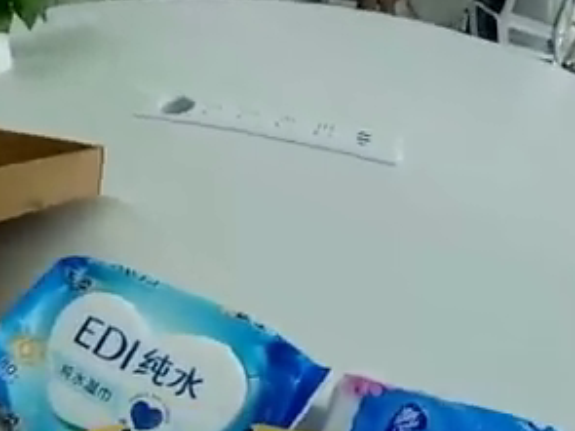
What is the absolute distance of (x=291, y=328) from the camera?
248 millimetres

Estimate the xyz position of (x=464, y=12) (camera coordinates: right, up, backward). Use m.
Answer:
(1.288, 1.367, -2.388)

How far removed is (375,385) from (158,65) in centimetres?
53.6

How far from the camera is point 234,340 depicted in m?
0.195

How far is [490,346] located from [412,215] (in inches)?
5.03

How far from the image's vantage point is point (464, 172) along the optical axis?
0.389 metres

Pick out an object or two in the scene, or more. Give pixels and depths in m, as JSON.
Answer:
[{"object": "pack", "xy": [139, 381], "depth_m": 0.176}, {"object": "table", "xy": [498, 238], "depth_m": 0.322}, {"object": "long white power strip", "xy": [279, 125], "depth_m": 0.427}]

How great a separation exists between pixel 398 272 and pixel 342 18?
26.04 inches

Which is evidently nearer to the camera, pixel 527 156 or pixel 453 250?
pixel 453 250

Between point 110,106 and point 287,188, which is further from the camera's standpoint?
point 110,106

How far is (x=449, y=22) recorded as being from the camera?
246.5cm

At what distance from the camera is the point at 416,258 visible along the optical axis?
0.299 meters

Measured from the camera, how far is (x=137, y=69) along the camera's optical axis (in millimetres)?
553

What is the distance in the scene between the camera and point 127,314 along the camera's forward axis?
0.199 m

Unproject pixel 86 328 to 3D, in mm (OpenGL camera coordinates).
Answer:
(-105, -60, -192)

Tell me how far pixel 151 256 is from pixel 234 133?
17.8 cm

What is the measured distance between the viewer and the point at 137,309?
20.2 cm

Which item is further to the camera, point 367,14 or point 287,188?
point 367,14
